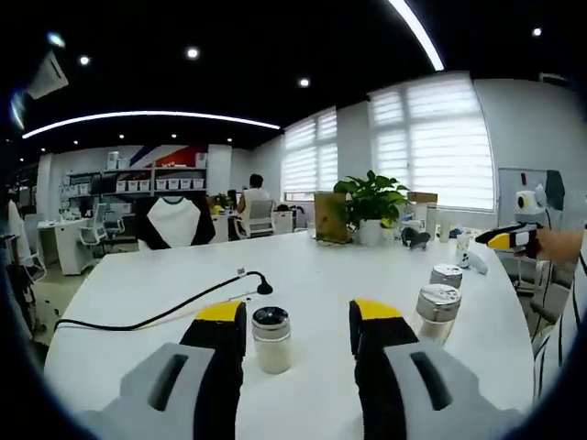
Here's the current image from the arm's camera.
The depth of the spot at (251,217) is 266.7 cm.
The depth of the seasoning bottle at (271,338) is 18.4 cm.
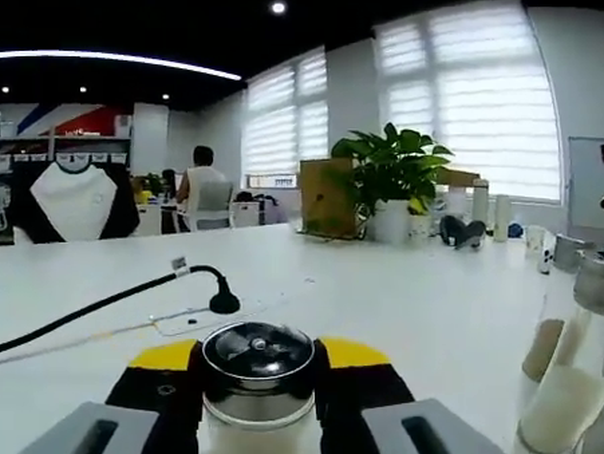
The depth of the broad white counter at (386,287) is 43.5 cm.
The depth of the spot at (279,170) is 361.7 cm.
